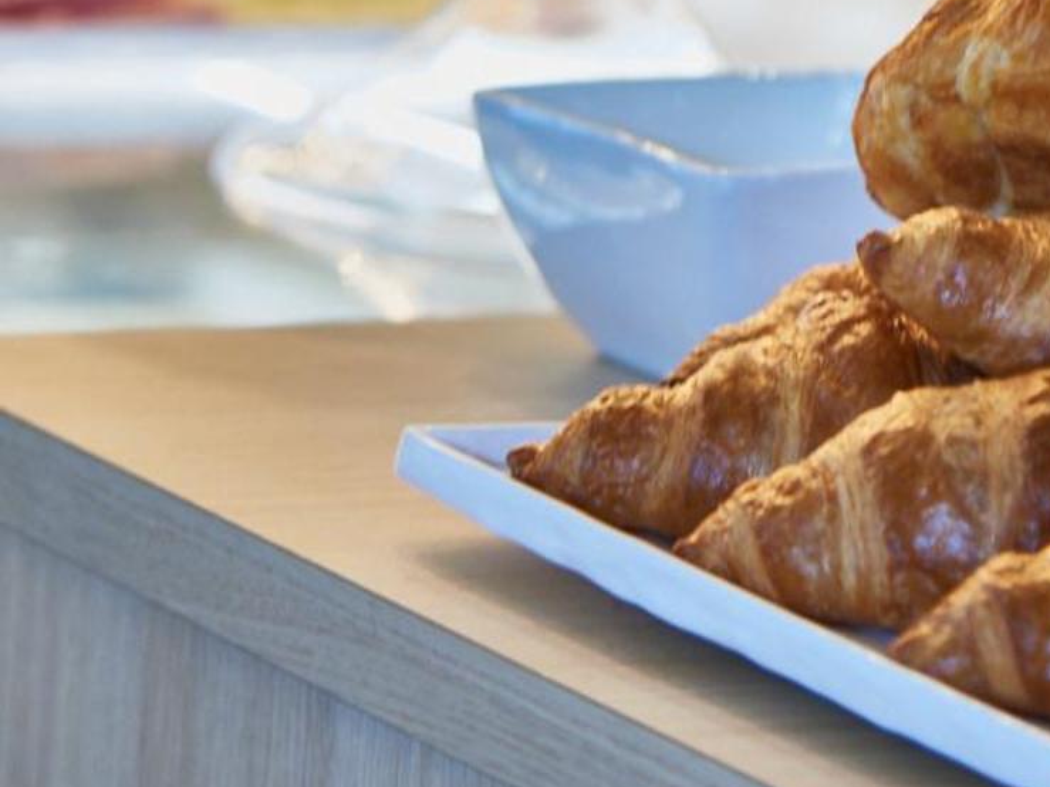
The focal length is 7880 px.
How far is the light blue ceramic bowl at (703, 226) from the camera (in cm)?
167.0
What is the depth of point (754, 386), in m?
1.520
